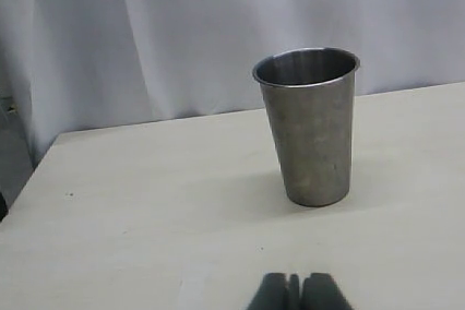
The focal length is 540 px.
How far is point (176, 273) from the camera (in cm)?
42.5
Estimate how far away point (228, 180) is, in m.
0.537
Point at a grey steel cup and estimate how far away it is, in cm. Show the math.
Location: (321, 174)
Opposite edges: (306, 49), (306, 205)
Span in pixels = 205 - 49 = 156 px
True span ≈ 13.9 cm
Distance from the camera = focal length · true span / span in pixels = 540 · 13.9 / 156 = 48.1 cm
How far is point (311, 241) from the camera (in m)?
0.440
